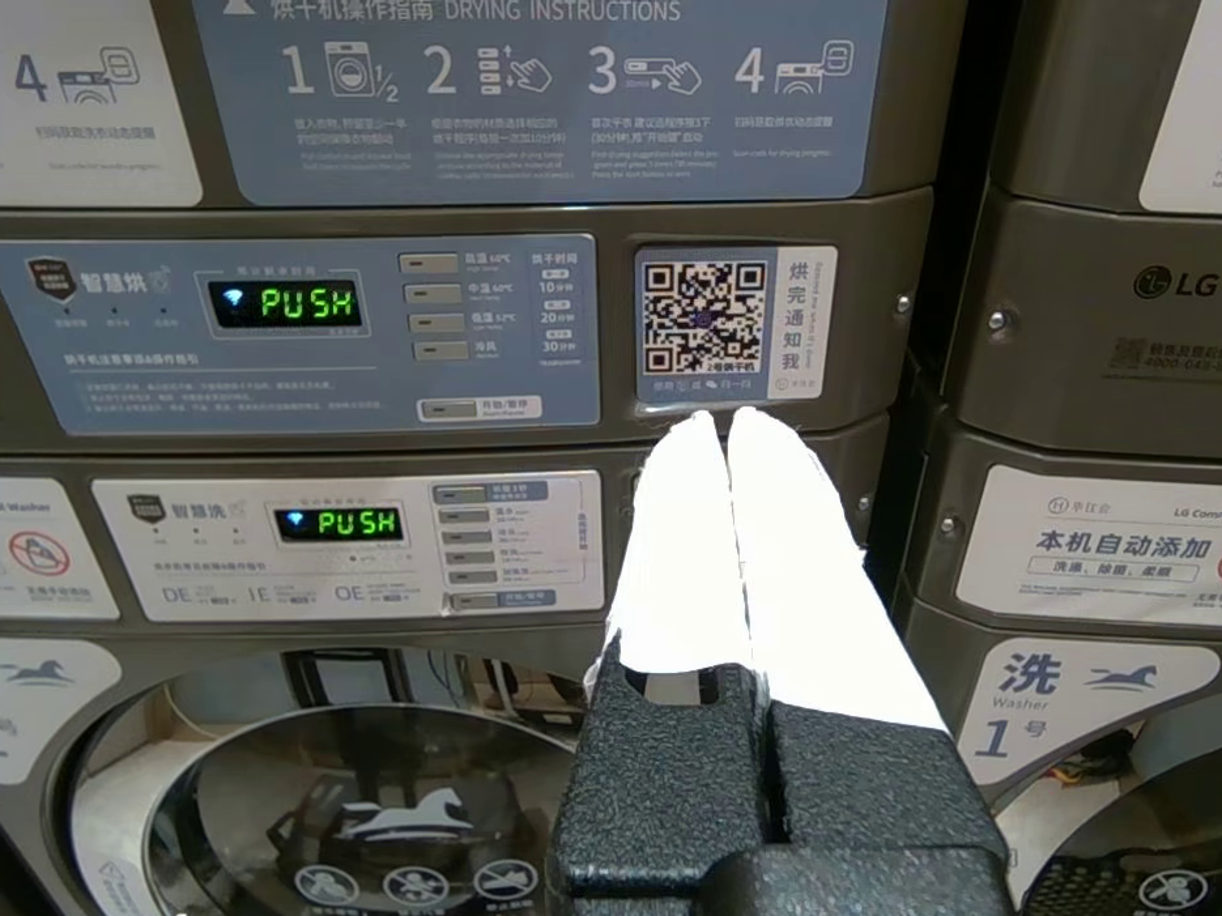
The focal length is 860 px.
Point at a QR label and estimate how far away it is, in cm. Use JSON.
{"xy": [709, 318], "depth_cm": 43.6}
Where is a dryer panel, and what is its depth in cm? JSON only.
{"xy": [293, 335], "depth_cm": 42.1}
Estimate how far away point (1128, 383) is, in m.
0.44
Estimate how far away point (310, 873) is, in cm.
70.9
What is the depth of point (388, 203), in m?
0.39
